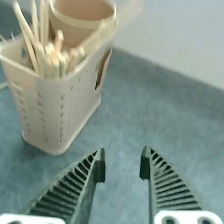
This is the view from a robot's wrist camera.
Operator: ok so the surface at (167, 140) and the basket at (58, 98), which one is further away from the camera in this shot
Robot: the surface at (167, 140)
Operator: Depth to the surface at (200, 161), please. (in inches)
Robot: about 13.6 in
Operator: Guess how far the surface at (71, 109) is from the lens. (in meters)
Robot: about 0.265 m
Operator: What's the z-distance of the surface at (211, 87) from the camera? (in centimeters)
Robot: about 47.2 cm
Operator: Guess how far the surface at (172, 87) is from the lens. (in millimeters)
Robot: about 448 mm
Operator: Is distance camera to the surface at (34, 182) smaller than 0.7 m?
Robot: yes
